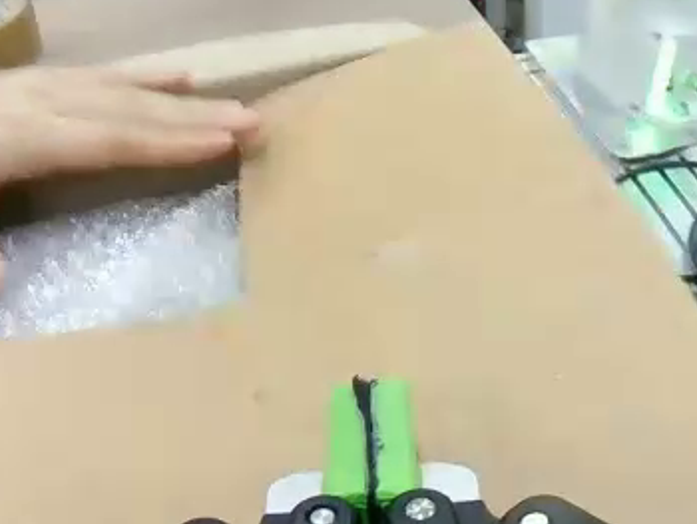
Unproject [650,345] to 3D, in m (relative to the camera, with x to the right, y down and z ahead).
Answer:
(0.074, 0.021, 0.165)

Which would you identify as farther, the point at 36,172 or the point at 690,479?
the point at 36,172

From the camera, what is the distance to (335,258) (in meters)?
0.20

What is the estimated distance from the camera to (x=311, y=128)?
10.47 inches

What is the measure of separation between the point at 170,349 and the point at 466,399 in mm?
78

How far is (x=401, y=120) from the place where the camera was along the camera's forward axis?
25.7 centimetres

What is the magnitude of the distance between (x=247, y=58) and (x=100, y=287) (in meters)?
0.12

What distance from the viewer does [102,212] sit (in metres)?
0.27

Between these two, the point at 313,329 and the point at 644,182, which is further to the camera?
the point at 644,182

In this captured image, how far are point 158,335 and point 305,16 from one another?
44.4 centimetres

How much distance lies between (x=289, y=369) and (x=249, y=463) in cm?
2.8

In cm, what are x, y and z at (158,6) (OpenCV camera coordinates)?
(-17.9, -24.1, 63.5)

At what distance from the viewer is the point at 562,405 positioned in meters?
0.16

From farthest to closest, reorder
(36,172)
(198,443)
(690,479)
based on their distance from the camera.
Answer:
(36,172)
(198,443)
(690,479)

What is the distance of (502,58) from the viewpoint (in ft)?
0.90

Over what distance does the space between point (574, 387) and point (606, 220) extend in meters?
0.06

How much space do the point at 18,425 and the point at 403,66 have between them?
197 millimetres

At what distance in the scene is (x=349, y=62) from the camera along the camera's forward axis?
29.4cm

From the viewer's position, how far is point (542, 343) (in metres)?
0.17

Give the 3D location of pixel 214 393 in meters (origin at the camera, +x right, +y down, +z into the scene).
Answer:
(-0.033, 0.032, 0.173)

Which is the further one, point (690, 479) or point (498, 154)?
point (498, 154)

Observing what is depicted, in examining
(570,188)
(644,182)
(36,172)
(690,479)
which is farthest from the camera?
(644,182)

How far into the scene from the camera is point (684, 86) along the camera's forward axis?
0.61 m
